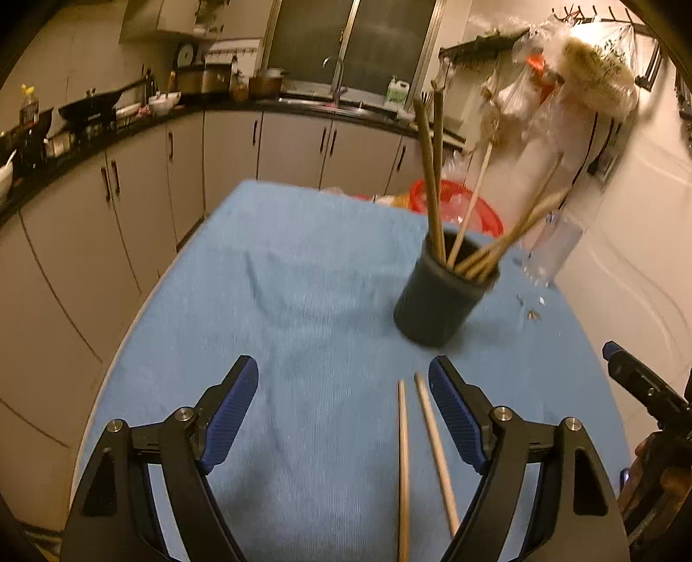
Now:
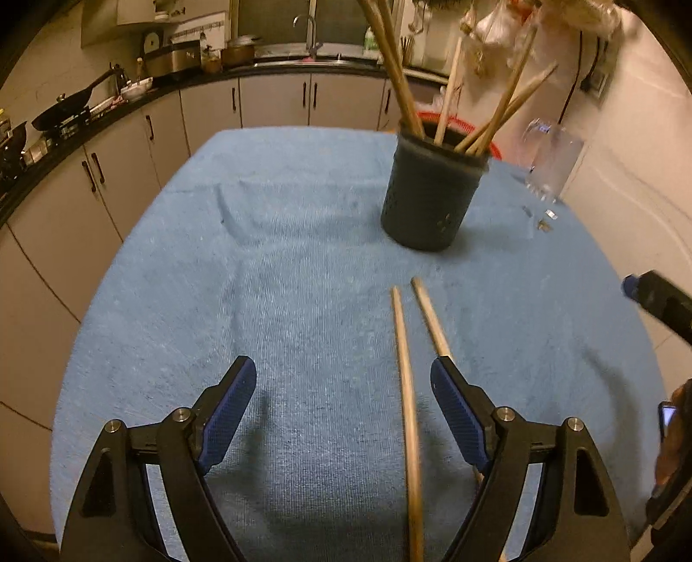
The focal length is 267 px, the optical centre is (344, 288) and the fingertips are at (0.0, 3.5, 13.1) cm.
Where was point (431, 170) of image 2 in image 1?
[443, 285]
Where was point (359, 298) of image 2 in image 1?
[371, 388]
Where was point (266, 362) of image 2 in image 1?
[295, 437]
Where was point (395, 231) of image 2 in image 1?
[404, 327]
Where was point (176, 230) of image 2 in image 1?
[208, 294]
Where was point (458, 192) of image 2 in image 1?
[462, 304]
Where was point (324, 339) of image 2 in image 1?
[341, 421]
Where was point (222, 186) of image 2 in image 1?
[251, 254]
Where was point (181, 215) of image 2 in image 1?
[212, 279]
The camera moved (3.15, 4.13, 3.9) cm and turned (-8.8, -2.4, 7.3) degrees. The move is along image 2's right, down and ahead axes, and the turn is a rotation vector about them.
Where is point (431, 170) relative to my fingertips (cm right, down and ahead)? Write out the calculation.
Same point in image 1: (443, 285)
Lens distortion: too large to triangulate
Estimated depth ≈ 17.2 cm
Right of the camera ≈ 6.3 cm
Down from the camera ≈ -8.6 cm
Offset = (right, down, depth) - fingertips = (6.3, -8.6, 17.2) - (0.0, 3.5, 13.1) = (6.3, -12.1, 4.1) cm
Between the fingers? no
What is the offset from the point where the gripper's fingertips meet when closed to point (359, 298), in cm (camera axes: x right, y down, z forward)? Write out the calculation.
Same point in image 1: (371, 388)
Lens distortion: too large to triangulate
Estimated depth ≈ 19.0 cm
Right of the camera = (x - centre x) × depth / focal length = (359 - 344) × 19.0 / 267 = 1.1 cm
Down from the camera = (y - centre y) × depth / focal length = (298 - 288) × 19.0 / 267 = 0.7 cm
Offset = (right, down, depth) - fingertips = (1.1, 0.7, 19.0) - (0.0, 3.5, 13.1) = (1.1, -2.8, 5.9) cm
Between the fingers? no
